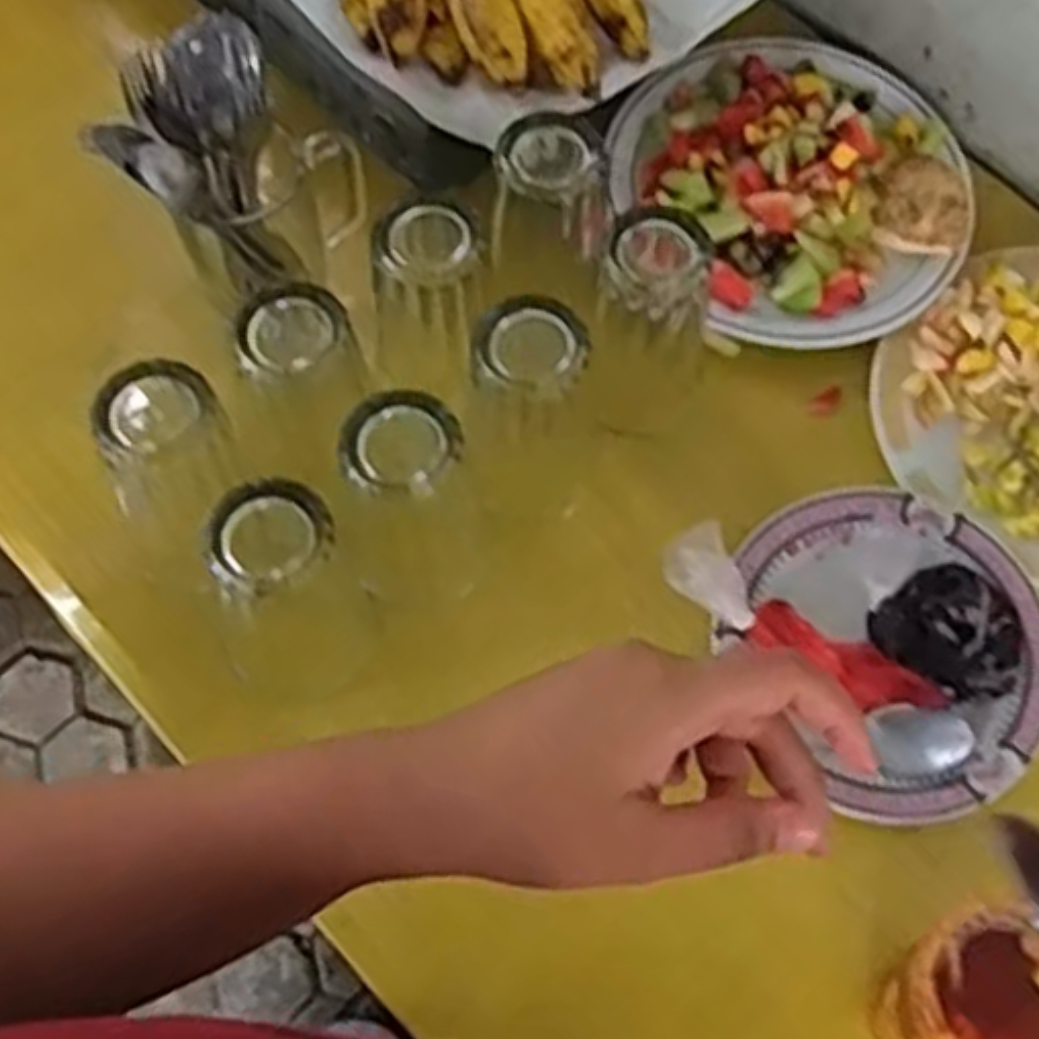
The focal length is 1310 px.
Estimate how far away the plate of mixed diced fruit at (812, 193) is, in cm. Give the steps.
Edges: (609, 193), (974, 193)
Physical span ≈ 21.9 cm
Apparent span = 974 - 609 = 365 px
Distance = focal length * physical span / apparent span = 1310 * 21.9 / 365 = 78.6 cm
